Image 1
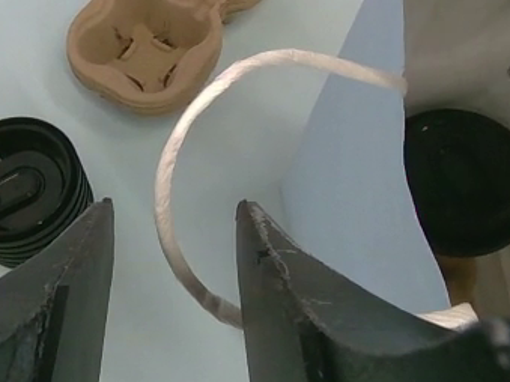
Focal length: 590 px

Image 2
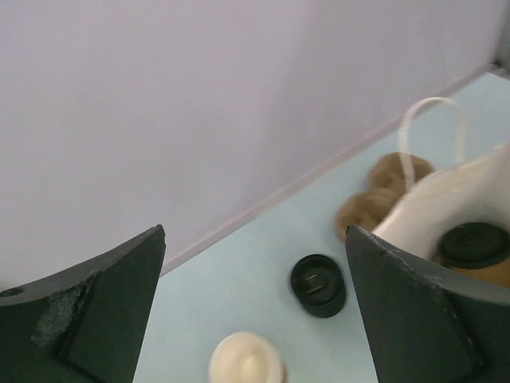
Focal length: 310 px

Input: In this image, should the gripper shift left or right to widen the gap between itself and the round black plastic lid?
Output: left
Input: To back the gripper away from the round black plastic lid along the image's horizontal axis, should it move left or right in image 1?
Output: left
